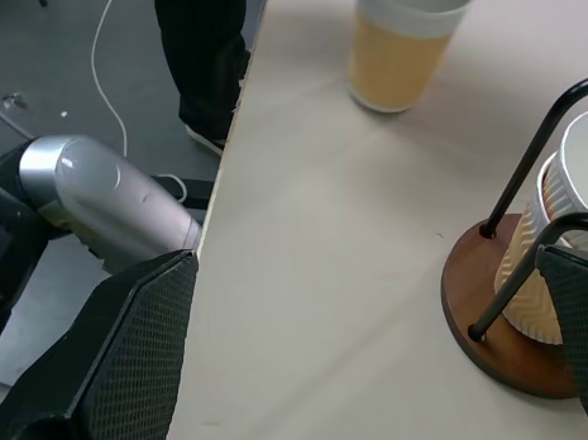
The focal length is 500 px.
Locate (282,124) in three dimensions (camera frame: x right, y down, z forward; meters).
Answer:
(-0.007, -0.066, 0.341)

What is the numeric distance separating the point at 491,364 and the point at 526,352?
0.021 m

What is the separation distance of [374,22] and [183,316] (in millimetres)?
242

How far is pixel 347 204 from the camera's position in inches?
12.03

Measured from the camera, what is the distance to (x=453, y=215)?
302mm

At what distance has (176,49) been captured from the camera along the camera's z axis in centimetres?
103.8

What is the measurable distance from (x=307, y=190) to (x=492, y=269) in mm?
117

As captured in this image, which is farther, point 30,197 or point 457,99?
point 30,197

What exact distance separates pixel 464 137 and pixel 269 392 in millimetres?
210

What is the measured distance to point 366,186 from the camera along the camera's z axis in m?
0.313

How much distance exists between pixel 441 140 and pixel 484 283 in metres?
0.111

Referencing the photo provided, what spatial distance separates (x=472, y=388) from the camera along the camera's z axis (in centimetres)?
24.8

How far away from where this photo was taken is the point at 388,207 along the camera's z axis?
30.5cm

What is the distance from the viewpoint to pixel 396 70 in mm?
308

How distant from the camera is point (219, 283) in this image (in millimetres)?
276

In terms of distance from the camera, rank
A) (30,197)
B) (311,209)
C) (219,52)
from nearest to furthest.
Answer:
(311,209) < (30,197) < (219,52)

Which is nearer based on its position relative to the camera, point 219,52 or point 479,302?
point 479,302

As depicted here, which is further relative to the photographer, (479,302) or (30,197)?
(30,197)

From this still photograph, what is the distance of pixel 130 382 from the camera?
71 millimetres

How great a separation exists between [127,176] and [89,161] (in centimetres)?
3.7

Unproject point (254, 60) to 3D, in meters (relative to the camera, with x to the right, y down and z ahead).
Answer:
(-0.029, -0.121, 0.374)

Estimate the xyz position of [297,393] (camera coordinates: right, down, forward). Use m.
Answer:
(0.002, 0.085, 0.247)

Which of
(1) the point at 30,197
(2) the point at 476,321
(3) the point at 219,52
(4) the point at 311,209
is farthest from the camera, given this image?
(3) the point at 219,52
